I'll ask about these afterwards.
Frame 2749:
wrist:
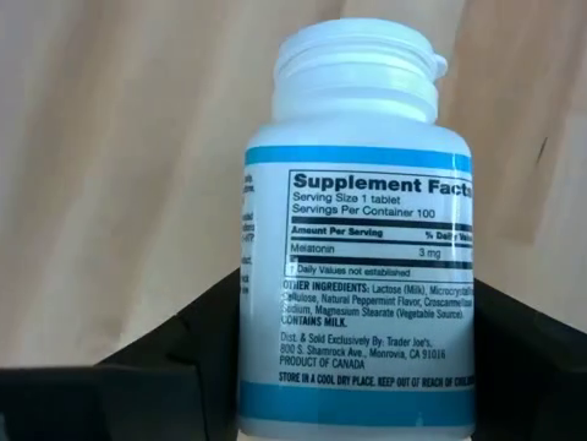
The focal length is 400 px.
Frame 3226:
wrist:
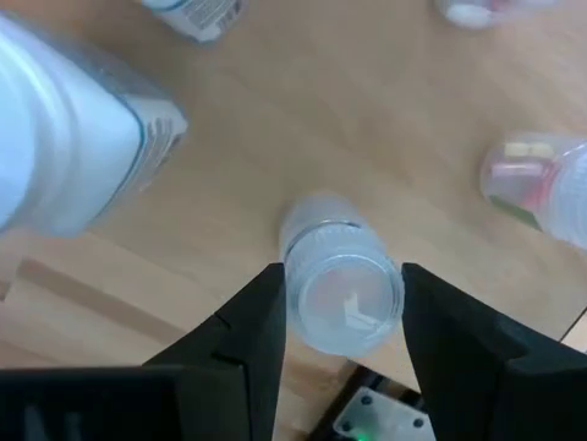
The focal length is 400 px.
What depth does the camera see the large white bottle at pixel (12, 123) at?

6.6 centimetres

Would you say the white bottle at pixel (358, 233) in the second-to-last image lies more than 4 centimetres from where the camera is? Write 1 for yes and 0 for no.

1

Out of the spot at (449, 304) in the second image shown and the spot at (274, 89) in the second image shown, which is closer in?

the spot at (449, 304) in the second image shown

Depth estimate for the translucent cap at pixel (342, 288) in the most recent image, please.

10.0 centimetres

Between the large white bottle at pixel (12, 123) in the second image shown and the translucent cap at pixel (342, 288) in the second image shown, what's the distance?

7.4 centimetres

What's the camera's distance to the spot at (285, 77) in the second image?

14.4 centimetres

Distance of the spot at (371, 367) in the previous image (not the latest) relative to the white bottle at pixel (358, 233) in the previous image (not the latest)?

2.2 centimetres

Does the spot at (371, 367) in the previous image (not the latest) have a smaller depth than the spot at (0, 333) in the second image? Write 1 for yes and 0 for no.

1

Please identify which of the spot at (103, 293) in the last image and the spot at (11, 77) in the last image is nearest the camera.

the spot at (11, 77) in the last image

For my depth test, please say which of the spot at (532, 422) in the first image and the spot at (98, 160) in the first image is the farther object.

the spot at (98, 160) in the first image

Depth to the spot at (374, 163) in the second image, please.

15.4 centimetres

